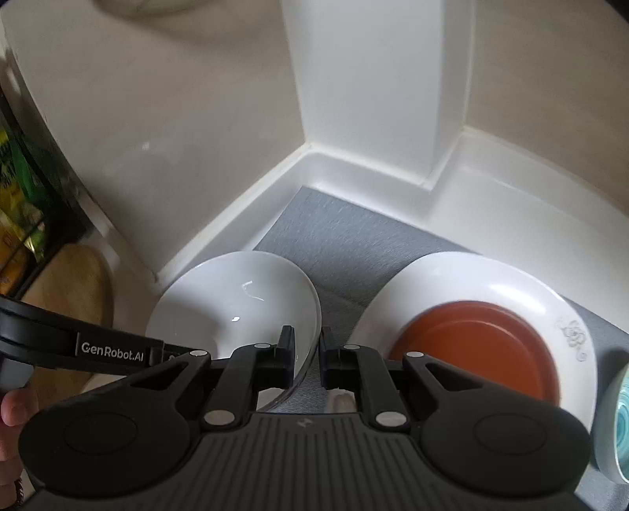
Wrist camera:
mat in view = True
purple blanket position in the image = No purple blanket in this image
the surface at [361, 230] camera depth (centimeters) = 28
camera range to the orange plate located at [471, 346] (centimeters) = 20
